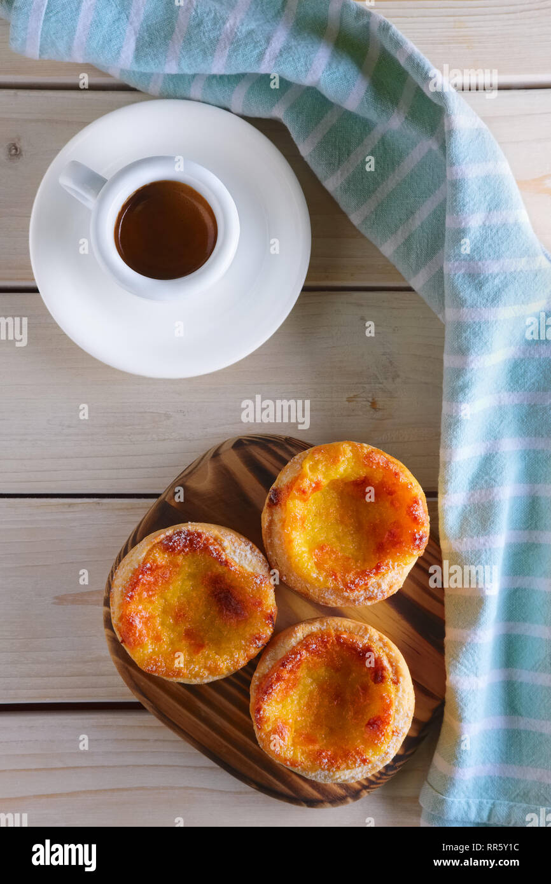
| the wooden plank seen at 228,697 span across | 6.3 in |
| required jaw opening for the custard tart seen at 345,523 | 2.9 in |
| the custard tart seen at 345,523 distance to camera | 18.3 in |
